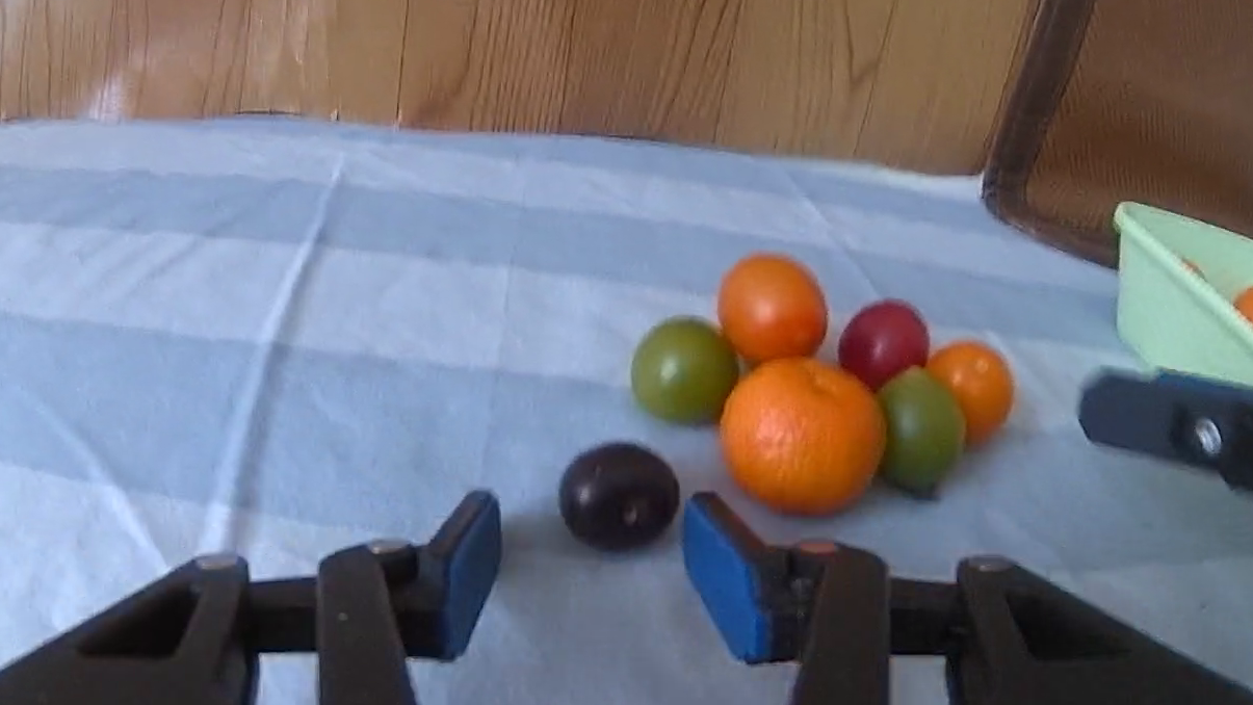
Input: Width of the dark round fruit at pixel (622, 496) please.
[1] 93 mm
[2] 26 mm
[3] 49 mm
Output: [2] 26 mm
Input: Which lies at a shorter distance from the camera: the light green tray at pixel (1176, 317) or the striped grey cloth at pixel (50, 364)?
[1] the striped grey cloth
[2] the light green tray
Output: [1] the striped grey cloth
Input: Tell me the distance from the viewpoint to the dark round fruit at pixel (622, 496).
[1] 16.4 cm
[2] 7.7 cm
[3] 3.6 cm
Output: [1] 16.4 cm
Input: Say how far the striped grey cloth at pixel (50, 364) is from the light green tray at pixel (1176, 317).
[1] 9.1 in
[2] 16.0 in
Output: [2] 16.0 in
